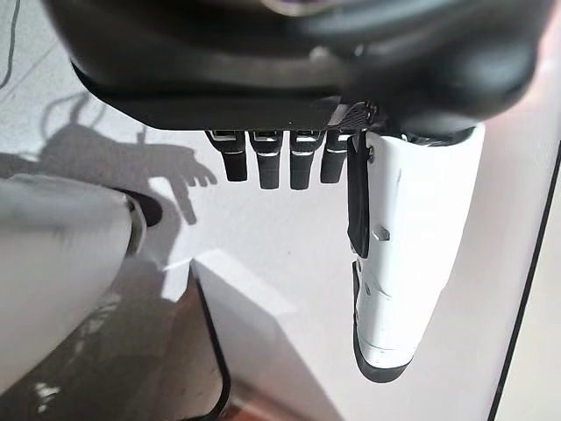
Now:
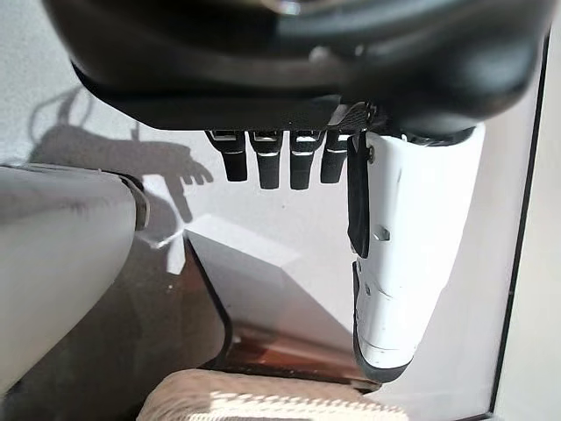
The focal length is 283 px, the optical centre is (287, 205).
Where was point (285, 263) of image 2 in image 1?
[280, 313]
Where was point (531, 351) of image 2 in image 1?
out of view
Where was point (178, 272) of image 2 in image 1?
[175, 299]
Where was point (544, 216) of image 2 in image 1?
[541, 313]
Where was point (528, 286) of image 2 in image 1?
[516, 384]
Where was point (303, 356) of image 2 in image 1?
out of view
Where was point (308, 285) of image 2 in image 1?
[297, 339]
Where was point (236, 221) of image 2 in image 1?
[240, 259]
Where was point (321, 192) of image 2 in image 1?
[327, 246]
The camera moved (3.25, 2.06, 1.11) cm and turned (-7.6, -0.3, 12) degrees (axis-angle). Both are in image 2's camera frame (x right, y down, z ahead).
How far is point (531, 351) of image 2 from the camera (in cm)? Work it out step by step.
Match in image 1: out of view, so can't triangulate
Depth by eye ~ 122.2 cm
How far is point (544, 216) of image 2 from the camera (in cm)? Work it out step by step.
Match in image 1: (541, 313)
Lens distortion: small
With the camera's turn undone = (541, 313) rotated by (7.6, 0.3, -12) degrees = (549, 219)
Parallax in x = 549 - 544 = 5 px, too small to triangulate
Depth by eye ~ 128.3 cm
